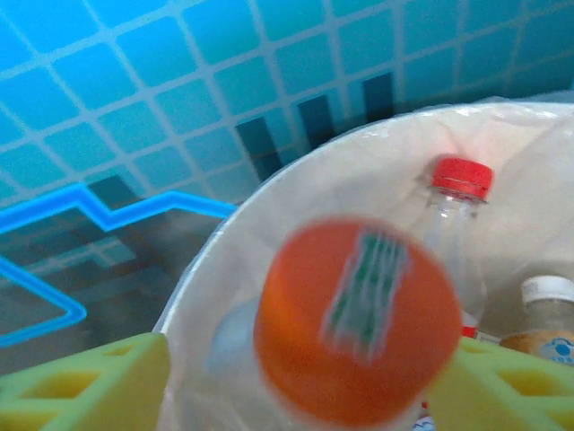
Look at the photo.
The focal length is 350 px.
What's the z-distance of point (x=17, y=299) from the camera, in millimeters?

Roughly 320 mm.

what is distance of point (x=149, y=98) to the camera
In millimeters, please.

Roughly 206 mm.

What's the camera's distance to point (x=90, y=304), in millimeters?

Roughly 347 mm.

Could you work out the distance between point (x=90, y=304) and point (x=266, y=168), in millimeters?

Roughly 235 mm.

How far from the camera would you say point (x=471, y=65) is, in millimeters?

Roughly 226 mm.

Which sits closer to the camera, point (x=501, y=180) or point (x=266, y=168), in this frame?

Point (x=501, y=180).

